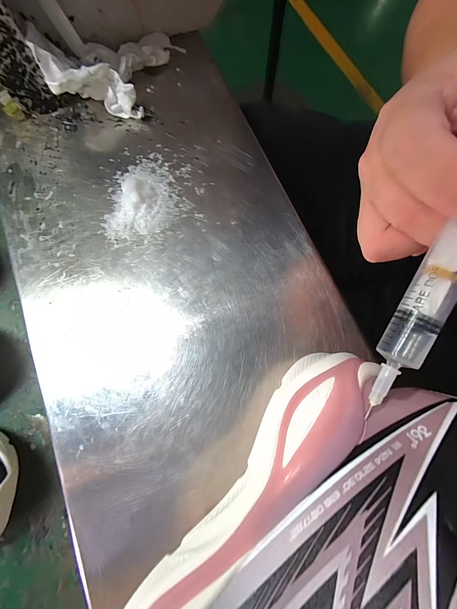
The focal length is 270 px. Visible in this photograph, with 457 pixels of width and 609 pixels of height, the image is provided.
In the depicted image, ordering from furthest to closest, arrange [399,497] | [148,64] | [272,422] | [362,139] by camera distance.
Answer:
[362,139] > [148,64] > [272,422] > [399,497]

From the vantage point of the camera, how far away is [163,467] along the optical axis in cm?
18.1

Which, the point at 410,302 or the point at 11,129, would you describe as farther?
the point at 11,129

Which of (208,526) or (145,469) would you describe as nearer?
(208,526)

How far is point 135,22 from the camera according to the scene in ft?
0.84

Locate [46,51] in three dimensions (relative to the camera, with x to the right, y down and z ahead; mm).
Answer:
(-149, -208, 220)

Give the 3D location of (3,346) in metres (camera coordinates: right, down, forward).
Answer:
(-0.198, 0.037, 0.237)

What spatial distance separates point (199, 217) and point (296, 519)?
0.679ft

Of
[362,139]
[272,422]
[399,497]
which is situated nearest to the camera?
[399,497]

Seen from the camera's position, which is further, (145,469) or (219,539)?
(145,469)

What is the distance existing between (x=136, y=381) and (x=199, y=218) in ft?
0.46

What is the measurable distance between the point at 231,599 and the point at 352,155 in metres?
0.40

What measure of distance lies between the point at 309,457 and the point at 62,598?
0.23 meters

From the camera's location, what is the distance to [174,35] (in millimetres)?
279

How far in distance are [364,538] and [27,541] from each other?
0.24 meters

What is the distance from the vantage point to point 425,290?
10.3 centimetres

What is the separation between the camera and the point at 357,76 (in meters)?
1.26

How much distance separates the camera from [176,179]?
0.783ft

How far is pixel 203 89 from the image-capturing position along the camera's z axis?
26.5cm

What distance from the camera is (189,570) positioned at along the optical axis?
0.10 metres

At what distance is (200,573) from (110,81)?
13.80 inches

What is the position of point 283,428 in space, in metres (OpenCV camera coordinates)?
(0.025, 0.058, 0.125)

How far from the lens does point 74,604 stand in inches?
7.46
